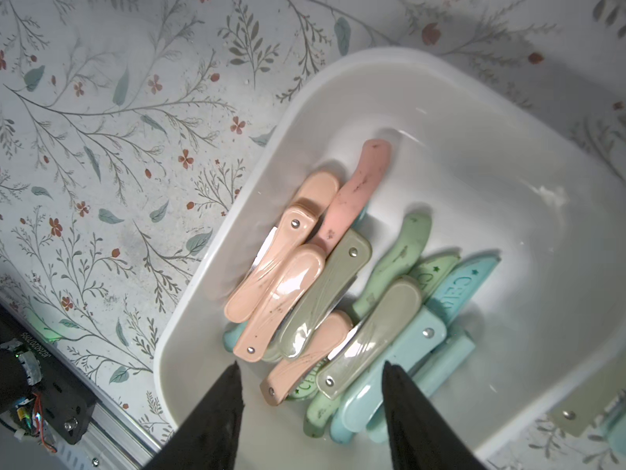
1. Please give distance of the spot at pixel (35, 61) from the spot at pixel (416, 286). Answer in inches.
15.3
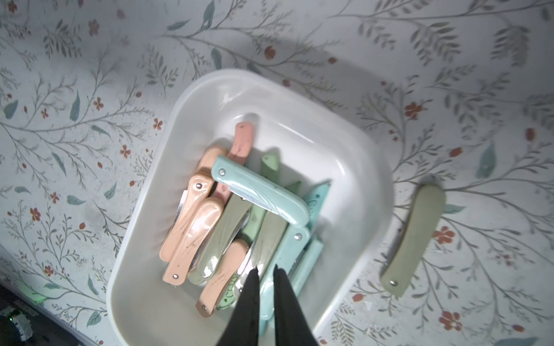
2. Please give distance of the spot at pixel (267, 133) from the spot at pixel (224, 256). Answer in inches.
4.8
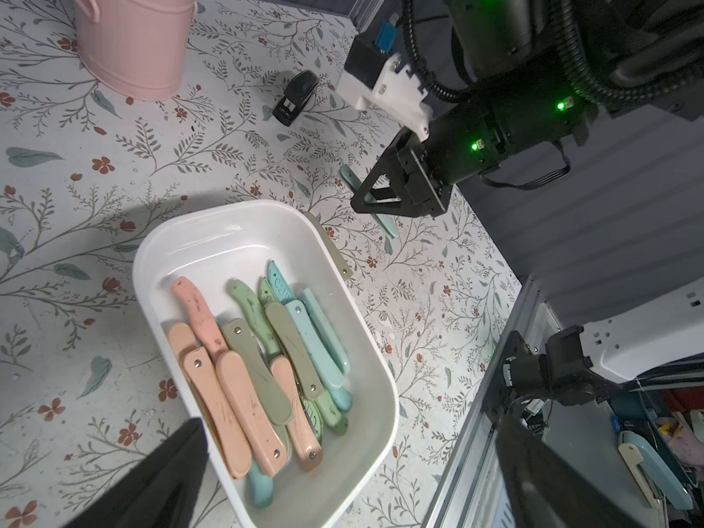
3. Please give distance of the spot at pixel (647, 264) from the spot at pixel (620, 364). Answer in inches.
13.6
